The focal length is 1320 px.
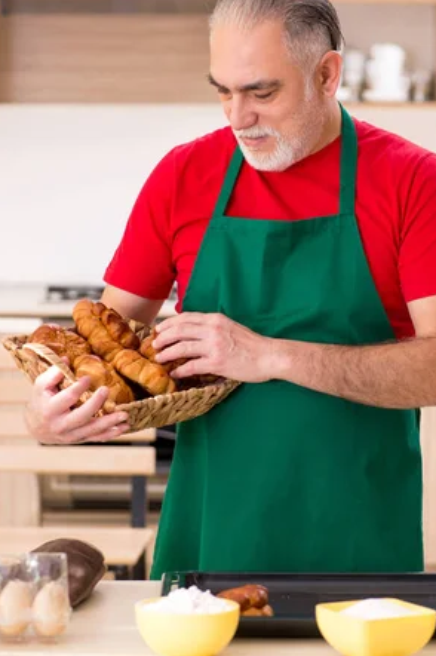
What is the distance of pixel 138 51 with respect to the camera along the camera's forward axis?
4998 mm

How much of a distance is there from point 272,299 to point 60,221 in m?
3.18

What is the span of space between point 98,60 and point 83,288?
2.92 feet

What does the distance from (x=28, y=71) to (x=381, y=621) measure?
155 inches

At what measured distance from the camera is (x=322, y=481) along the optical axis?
6.43 ft

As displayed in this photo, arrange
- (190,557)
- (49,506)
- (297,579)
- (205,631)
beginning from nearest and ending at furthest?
(205,631) → (297,579) → (190,557) → (49,506)

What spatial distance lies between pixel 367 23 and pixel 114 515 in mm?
2062

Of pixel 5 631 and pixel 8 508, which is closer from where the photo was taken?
pixel 5 631

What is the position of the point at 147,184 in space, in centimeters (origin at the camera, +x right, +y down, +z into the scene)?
(-11, -23, 213)

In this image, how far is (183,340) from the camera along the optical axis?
6.15ft

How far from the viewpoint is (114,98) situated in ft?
16.5

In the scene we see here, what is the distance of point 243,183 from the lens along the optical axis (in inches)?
82.1

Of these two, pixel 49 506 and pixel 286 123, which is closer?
pixel 286 123

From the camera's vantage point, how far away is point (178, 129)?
509cm

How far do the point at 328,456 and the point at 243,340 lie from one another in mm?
232

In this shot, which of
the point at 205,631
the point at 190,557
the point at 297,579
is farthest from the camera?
the point at 190,557

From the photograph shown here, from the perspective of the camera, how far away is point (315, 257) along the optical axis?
2.00 m

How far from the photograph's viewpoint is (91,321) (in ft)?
6.27

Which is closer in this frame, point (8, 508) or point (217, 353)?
point (217, 353)

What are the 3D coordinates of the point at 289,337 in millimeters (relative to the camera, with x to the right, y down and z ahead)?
(109, 15, 1990)

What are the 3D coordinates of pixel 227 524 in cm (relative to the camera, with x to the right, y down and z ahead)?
(1, 29, 197)

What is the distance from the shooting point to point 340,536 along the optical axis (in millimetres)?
1958

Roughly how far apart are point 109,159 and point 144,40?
470mm
